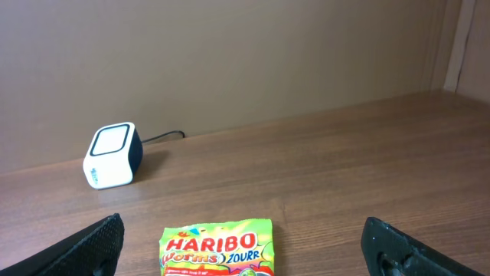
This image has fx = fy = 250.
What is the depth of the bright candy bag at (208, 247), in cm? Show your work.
Real span ≈ 13.0 cm
Edges: (160, 247), (272, 247)
Span in pixels = 272 − 160 = 112 px
Depth = focal length × real span ÷ span in pixels = 250 × 13.0 ÷ 112 = 29.0 cm
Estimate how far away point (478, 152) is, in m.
0.389
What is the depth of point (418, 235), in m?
0.280
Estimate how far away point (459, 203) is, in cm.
31.0
